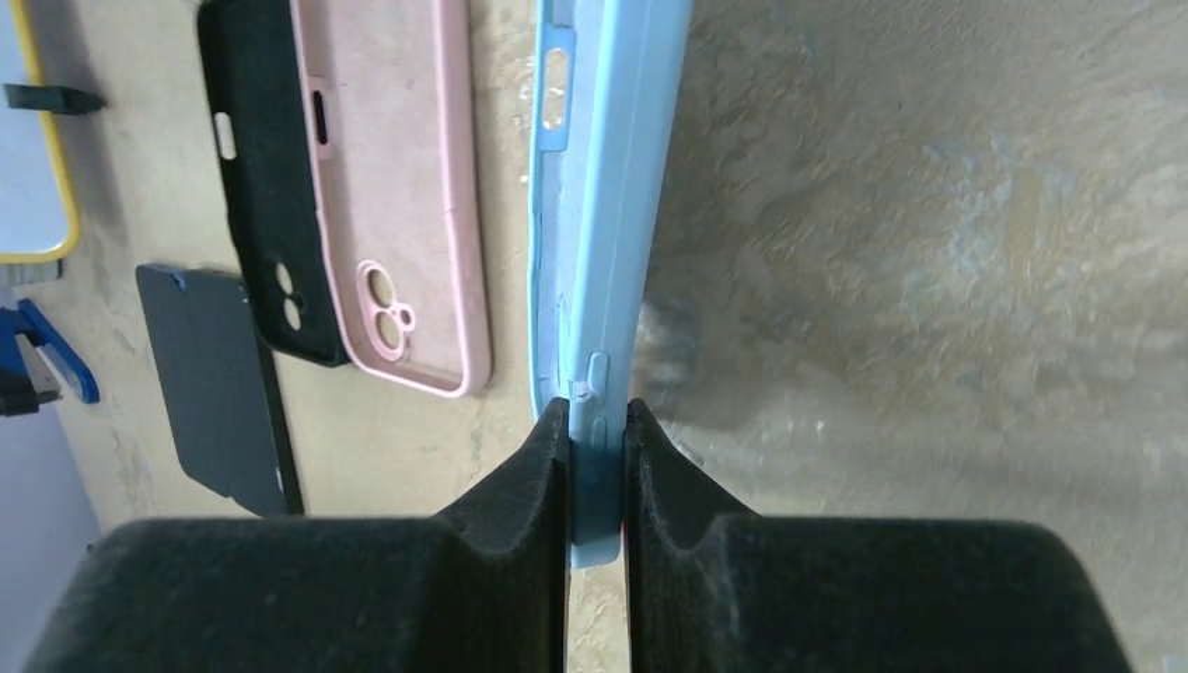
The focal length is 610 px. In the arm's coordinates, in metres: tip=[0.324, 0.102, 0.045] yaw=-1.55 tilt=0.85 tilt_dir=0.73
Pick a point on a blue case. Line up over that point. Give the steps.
Blue case: pixel (596, 168)
Going straight down, the gripper lands at: (669, 372)
Offset right in the image ≈ 0.025 m (measured in the arm's xy plane; from this camera angle, the point appears left of the landing spot)
Offset up in the image ≈ 0.056 m
Image right, in the arm's axes = (cos(yaw), sin(yaw)) = (cos(-1.55), sin(-1.55)) = (0.021, -1.000)
Image up, in the arm's axes = (-sin(yaw), cos(yaw)) = (1.000, 0.021)
Move = offset right × image right + offset up × image up = 0.025 × (0.021, -1.000) + 0.056 × (1.000, 0.021) = (0.057, -0.024) m
Target = tip + move = (0.324, 0.102) + (0.057, -0.024) = (0.381, 0.078) m
Length of the move = √(0.057² + (-0.024)²) = 0.062 m
Already lined up (within 0.02 m)? 0.062 ≥ 0.02, so no
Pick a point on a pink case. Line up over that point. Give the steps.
Pink case: pixel (381, 48)
Going straight down, the gripper lands at: (669, 372)
Offset right in the image ≈ -0.110 m
Offset up in the image ≈ 0.095 m
Image right, in the arm's axes = (cos(yaw), sin(yaw)) = (cos(-1.55), sin(-1.55)) = (0.021, -1.000)
Image up, in the arm's axes = (-sin(yaw), cos(yaw)) = (1.000, 0.021)
Move = offset right × image right + offset up × image up = -0.110 × (0.021, -1.000) + 0.095 × (1.000, 0.021) = (0.093, 0.112) m
Target = tip + move = (0.324, 0.102) + (0.093, 0.112) = (0.417, 0.214) m
Length of the move = √(0.093² + 0.112²) = 0.146 m
Already lined up (within 0.02 m)? 0.146 ≥ 0.02, so no
